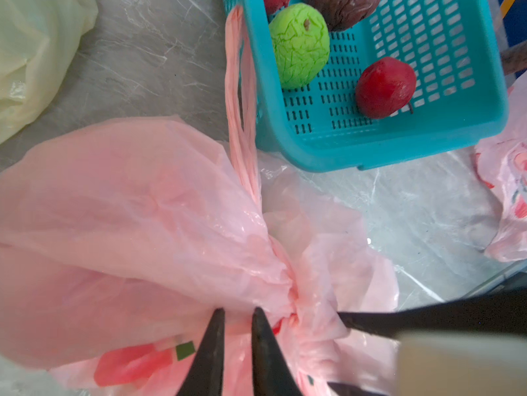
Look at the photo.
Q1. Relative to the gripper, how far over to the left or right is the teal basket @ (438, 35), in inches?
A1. Right 8.5 in

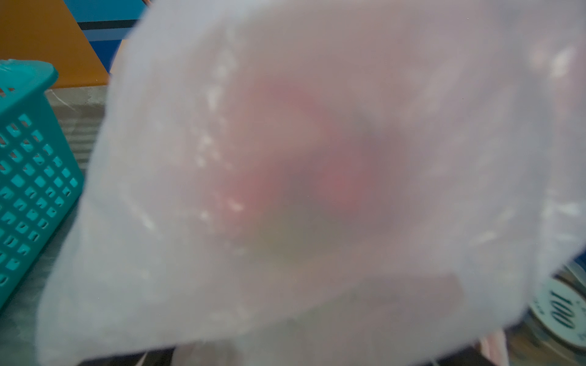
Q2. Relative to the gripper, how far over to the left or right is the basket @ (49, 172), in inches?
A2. Left 8.9 in

